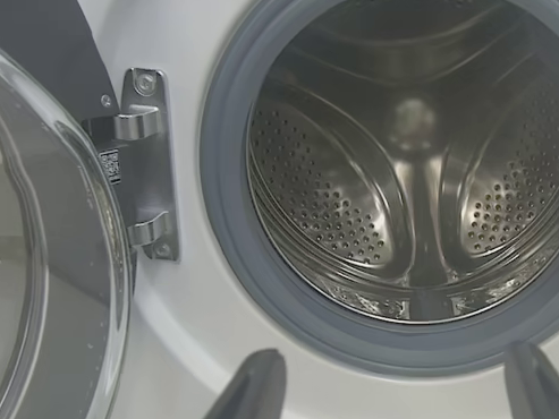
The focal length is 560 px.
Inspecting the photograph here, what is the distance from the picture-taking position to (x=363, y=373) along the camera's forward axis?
47.1 cm

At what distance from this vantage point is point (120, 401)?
0.495 metres

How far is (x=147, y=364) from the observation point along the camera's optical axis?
47.9 cm

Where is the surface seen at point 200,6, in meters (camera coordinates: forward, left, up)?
(0.411, 0.047, 0.131)

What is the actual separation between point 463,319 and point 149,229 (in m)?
0.262

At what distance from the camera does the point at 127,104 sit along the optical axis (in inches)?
17.01

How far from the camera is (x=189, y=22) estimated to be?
16.33 inches

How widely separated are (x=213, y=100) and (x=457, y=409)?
0.323 meters

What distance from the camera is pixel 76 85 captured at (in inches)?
14.25

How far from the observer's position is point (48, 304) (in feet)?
1.102

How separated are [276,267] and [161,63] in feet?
0.539

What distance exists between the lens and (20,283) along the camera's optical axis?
32.8cm

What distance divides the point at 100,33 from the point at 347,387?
1.051 ft

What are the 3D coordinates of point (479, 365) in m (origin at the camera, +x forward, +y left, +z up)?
(0.448, -0.170, -0.132)

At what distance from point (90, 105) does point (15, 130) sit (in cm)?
7.9

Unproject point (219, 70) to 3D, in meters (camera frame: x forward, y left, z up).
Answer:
(0.419, 0.037, 0.092)

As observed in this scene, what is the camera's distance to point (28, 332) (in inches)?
13.15

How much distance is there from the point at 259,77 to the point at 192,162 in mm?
80
